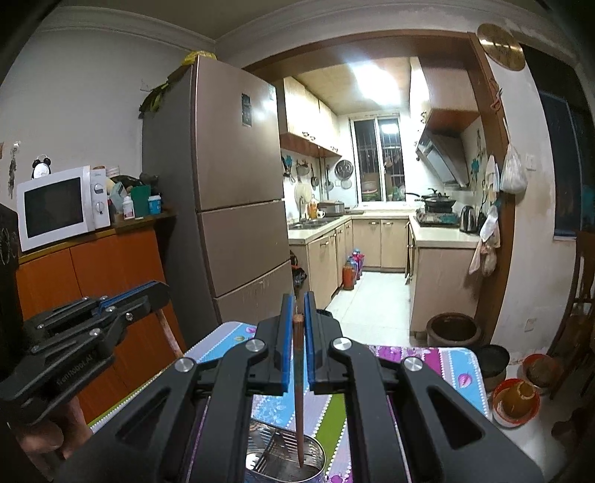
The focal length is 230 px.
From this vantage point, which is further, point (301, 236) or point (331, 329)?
point (301, 236)

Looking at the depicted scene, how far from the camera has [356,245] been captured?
3004 millimetres

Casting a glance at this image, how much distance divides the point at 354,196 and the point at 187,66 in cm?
292.9

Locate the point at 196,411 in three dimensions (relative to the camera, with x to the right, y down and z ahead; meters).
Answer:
(-0.032, 0.053, 0.053)

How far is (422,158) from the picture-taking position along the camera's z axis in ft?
8.513

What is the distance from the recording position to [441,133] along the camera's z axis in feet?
5.109

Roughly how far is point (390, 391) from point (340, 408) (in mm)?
406

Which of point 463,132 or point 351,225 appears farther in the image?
point 351,225

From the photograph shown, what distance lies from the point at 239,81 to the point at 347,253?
226.9 centimetres

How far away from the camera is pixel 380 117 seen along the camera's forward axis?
2883 millimetres

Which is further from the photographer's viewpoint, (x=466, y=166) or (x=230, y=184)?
(x=466, y=166)

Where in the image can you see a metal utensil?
(271, 449)

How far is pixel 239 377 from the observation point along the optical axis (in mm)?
60

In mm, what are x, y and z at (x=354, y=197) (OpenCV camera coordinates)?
(842, -718, 3294)

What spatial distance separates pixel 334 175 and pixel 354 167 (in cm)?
34.4

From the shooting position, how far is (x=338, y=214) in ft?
9.669

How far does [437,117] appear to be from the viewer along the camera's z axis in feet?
4.045

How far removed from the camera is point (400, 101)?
2.363 metres
